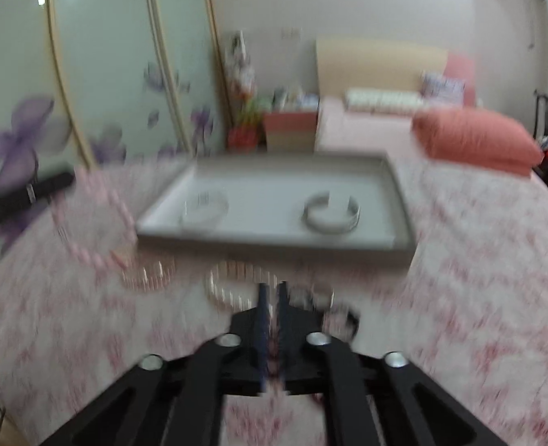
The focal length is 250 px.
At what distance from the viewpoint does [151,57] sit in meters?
1.203

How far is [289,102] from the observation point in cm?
198.4

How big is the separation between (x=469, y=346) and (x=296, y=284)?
0.177 m

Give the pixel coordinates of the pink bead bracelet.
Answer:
(109, 223)

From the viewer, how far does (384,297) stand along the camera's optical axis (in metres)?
0.207

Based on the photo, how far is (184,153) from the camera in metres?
1.723

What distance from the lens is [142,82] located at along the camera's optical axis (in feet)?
3.907

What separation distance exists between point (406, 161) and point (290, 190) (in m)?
0.234

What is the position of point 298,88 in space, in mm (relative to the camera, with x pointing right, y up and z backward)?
(224, 1231, -2059)

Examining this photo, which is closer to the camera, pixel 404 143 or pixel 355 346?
pixel 355 346

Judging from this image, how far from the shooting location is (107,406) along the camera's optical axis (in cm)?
4.2

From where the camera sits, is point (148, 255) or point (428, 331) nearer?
point (428, 331)

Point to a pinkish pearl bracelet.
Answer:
(148,274)

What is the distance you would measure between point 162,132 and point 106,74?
0.594 m

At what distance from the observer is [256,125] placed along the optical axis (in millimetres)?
2159

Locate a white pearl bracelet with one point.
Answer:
[240,284]

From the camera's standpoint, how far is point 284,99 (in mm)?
1980

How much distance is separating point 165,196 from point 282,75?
7.029 feet

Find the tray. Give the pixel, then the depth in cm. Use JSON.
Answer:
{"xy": [392, 183], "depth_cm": 31.4}

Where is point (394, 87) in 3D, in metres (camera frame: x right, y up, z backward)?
(1.054, 1.191, -1.791)
